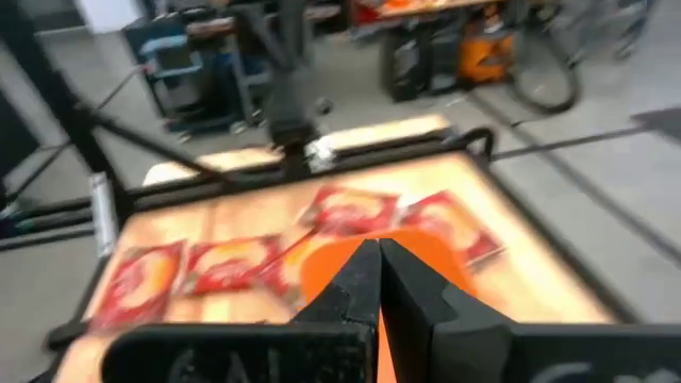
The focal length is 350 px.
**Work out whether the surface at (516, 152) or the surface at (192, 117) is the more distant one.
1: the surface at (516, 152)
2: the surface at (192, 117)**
2

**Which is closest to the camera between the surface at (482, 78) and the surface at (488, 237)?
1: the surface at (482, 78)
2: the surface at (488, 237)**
2

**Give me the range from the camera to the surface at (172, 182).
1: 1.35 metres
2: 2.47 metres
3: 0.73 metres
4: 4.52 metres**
3

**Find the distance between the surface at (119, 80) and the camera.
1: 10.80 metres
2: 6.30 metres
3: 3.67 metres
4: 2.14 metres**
3

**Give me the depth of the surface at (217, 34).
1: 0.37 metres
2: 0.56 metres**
1

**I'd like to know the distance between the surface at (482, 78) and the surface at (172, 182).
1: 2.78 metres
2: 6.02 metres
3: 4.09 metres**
1

